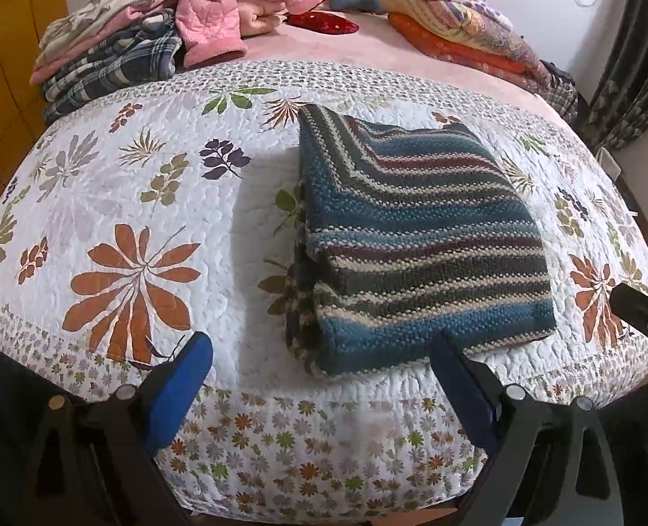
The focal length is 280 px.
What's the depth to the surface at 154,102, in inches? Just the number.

16.4

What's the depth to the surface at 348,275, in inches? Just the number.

7.0

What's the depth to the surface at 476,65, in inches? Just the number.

25.7

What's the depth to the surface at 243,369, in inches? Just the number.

8.4

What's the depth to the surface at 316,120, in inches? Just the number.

9.6

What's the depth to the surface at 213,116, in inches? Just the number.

14.9

